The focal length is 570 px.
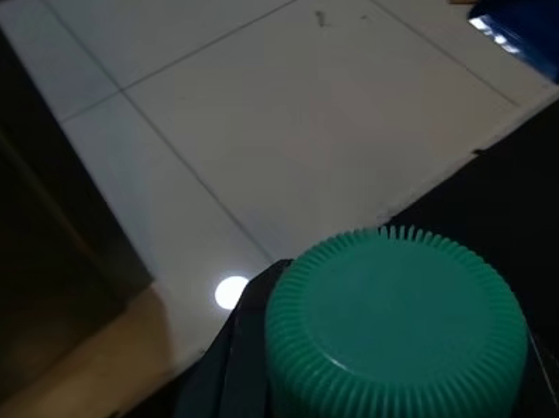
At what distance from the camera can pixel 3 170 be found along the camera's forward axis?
60.9 cm

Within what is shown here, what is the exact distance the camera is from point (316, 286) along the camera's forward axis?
2.73 inches

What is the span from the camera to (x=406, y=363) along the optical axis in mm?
60

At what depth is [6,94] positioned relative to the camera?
56.0 centimetres

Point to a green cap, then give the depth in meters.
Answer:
(396, 362), 0.061 meters

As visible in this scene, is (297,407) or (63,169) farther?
(63,169)

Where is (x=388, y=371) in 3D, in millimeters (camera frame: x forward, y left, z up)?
(60, -12, -17)

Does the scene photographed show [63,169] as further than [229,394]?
Yes

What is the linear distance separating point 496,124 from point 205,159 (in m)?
0.559

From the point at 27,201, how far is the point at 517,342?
66.8 centimetres

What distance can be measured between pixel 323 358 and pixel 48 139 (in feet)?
2.029

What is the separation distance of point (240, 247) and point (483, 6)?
76.8 cm

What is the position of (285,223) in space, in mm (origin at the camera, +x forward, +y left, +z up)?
(996, -12, -26)

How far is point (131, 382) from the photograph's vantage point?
0.872m

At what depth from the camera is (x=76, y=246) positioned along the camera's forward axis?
2.501 ft

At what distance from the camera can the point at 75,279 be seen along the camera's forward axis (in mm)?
800

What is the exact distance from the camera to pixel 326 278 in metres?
0.070
